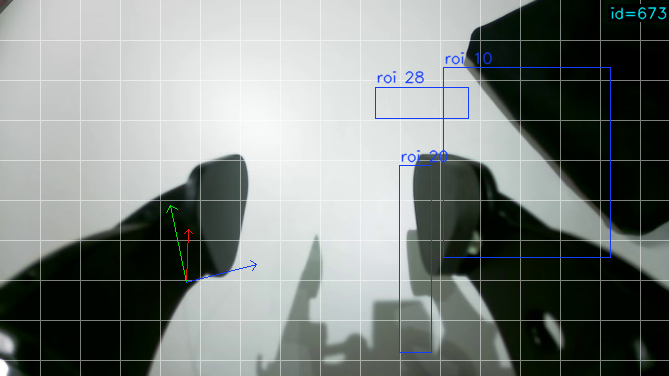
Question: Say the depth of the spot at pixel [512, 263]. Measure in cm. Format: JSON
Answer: {"estimate_cm": 6.7}

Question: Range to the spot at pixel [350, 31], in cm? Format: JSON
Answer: {"estimate_cm": 26.4}

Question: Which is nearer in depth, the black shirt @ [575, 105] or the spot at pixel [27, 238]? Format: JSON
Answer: {"estimate": "black shirt @ [575, 105]"}

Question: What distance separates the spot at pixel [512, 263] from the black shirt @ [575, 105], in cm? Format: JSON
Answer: {"estimate_cm": 19.3}

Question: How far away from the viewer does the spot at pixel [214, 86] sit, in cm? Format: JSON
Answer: {"estimate_cm": 28.5}

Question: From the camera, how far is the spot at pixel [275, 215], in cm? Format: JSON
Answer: {"estimate_cm": 23.9}

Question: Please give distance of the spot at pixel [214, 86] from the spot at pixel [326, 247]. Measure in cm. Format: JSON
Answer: {"estimate_cm": 19.9}

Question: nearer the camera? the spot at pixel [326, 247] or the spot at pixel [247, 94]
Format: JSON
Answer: {"estimate": "spot at pixel [326, 247]"}

